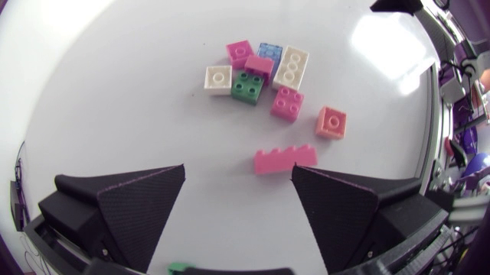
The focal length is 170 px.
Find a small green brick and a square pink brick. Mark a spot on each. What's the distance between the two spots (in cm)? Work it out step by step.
Small green brick: pixel (247, 85), depth ≈ 19.8 cm
Square pink brick: pixel (286, 106), depth ≈ 18.7 cm
Difference in the image plane ≈ 5.0 cm
Depth difference = 19.8 − 18.7 = 1.1 cm
Total distance = √(difference in the image plane² + depth difference²) = √(5.0² + 1.1²) = 5.1 cm
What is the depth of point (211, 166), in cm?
19.4
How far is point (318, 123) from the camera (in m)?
0.191
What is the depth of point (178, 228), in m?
0.174
